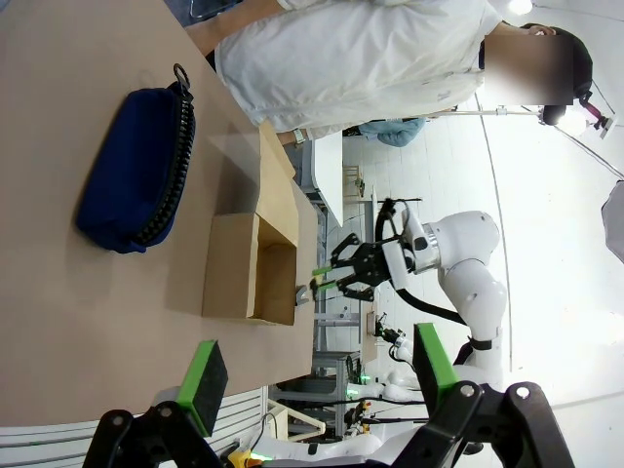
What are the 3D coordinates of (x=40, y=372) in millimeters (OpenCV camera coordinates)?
(-270, 132, 258)

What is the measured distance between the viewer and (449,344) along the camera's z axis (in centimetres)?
386.2

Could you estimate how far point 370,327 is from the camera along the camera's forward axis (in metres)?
2.84

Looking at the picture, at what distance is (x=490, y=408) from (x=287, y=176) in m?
0.75

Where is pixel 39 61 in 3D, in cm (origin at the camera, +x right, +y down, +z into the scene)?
(-28.2, -18.3, 25.1)

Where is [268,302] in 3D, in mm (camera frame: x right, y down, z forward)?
(-102, 144, 795)

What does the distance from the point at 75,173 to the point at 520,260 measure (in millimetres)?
4571

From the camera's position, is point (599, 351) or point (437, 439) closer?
point (437, 439)

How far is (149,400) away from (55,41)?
0.46m

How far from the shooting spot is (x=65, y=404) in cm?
28.1

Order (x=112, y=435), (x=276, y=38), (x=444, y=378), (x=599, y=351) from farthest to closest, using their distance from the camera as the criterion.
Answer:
(x=599, y=351) → (x=276, y=38) → (x=444, y=378) → (x=112, y=435)

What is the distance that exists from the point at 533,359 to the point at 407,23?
424.1cm

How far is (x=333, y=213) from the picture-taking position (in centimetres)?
163.5

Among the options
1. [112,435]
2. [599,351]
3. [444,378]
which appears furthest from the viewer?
[599,351]

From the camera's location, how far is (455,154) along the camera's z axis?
4439 millimetres

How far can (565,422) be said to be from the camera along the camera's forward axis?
3.12 metres

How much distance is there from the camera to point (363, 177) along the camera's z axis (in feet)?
15.42

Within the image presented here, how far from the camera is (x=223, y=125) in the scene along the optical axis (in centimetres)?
65.3

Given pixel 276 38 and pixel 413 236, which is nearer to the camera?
pixel 413 236

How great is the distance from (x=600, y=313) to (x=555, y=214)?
143.1 centimetres

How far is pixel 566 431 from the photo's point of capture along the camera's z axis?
10.090 ft

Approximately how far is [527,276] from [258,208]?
167.26 inches

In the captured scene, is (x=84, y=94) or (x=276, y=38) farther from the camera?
(x=276, y=38)
